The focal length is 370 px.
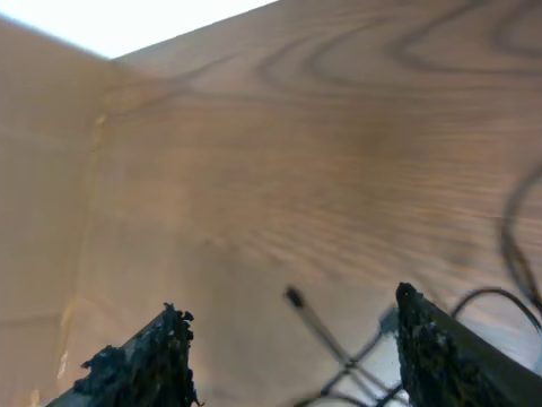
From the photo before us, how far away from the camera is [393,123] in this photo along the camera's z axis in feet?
1.211

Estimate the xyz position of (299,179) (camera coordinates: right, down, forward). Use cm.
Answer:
(3.5, -2.9, 44.3)

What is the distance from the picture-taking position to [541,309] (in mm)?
270

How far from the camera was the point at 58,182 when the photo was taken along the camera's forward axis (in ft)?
2.699

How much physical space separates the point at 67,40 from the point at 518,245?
90.5cm

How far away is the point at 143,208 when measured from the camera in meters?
0.687

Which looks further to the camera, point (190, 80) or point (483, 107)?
point (190, 80)

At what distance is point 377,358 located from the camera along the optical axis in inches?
13.87

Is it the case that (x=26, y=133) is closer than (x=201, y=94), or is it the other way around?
(x=201, y=94)

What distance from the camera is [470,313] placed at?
30.2cm

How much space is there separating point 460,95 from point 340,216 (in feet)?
0.540

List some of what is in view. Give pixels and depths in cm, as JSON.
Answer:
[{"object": "cardboard wall", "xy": [2, 226], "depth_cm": 76.3}]

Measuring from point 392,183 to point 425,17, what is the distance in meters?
0.169

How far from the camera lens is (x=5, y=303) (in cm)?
78.4

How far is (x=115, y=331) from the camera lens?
27.83 inches

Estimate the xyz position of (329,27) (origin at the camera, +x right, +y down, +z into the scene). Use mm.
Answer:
(71, -213, 440)

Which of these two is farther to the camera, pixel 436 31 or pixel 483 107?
pixel 436 31

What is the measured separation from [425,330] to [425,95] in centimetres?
32.7
